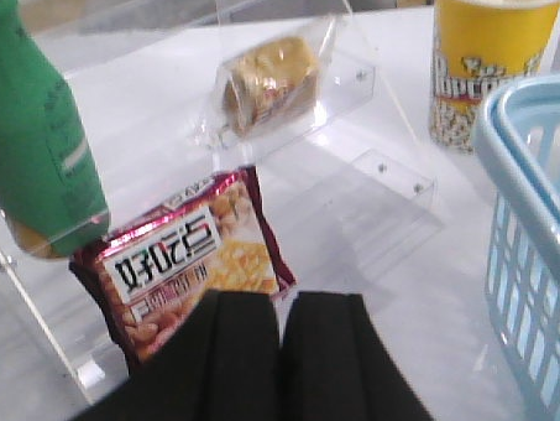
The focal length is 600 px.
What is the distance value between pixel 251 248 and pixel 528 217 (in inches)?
7.94

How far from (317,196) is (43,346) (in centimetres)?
28.0

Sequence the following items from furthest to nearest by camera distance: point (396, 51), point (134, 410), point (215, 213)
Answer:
1. point (396, 51)
2. point (215, 213)
3. point (134, 410)

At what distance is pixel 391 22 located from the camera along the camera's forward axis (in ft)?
2.85

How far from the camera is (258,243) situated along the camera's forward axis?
45.2 centimetres

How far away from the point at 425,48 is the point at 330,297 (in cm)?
75.4

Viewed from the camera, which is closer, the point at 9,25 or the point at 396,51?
the point at 9,25

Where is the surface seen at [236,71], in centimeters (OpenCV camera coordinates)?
(-3.3, -10.5, 45.4)

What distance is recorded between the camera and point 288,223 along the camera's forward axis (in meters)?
0.57

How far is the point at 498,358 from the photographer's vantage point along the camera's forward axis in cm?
45.7

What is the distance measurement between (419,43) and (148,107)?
1.219ft

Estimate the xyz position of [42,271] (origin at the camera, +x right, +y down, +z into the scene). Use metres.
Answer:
(-0.212, 0.055, 0.548)

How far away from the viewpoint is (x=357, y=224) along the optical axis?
56.9 cm

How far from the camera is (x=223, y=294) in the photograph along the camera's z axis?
11.2cm

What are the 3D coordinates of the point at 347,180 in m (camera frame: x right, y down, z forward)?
(0.070, -0.031, 0.618)

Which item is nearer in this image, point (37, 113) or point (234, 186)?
point (37, 113)

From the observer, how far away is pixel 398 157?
64.2cm

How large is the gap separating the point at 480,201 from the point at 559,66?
213mm

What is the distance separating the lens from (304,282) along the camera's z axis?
52.0cm

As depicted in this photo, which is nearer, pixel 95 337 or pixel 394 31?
pixel 95 337

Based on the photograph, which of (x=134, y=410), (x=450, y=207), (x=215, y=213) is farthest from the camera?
(x=450, y=207)

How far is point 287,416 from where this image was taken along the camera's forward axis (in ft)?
0.27

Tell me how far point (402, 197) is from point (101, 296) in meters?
0.32
